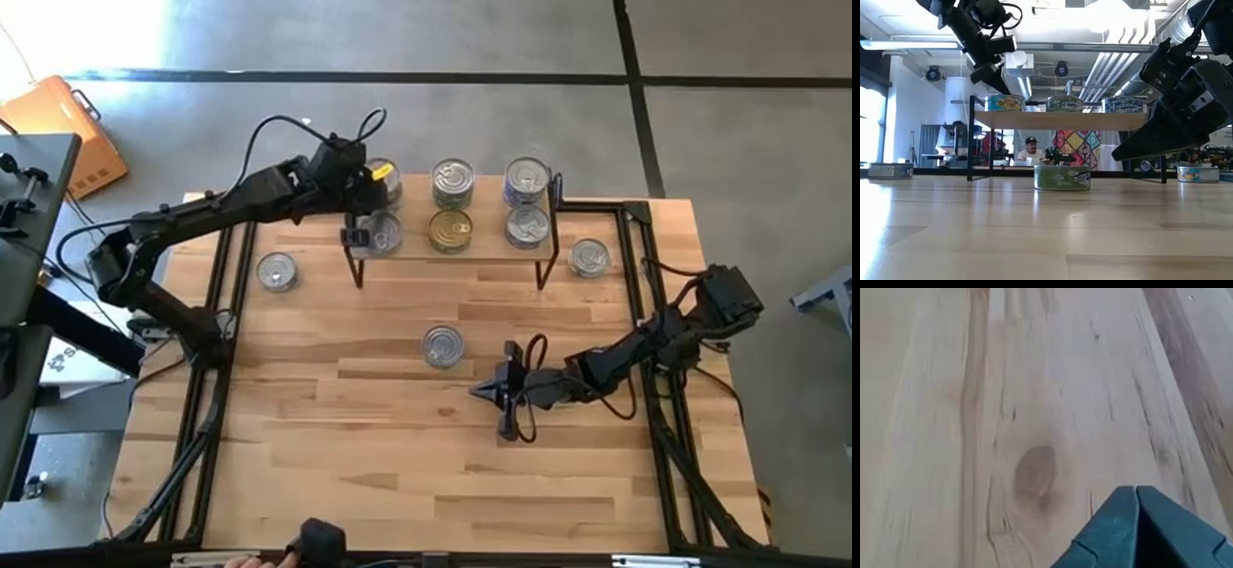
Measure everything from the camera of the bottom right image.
| measured distance the surface at (968, 340) to the surface at (1037, 396) | 6 centimetres |
| the surface at (1137, 505) range from camera | 9 centimetres |
| the surface at (1037, 396) range from camera | 20 centimetres |
| the surface at (935, 381) z distance from camera | 22 centimetres |
| the surface at (1085, 459) camera distance | 18 centimetres |
| measured depth of the surface at (968, 340) | 24 centimetres |
| closer one (the surface at (1043, 334), the surface at (1181, 430)) | the surface at (1181, 430) |
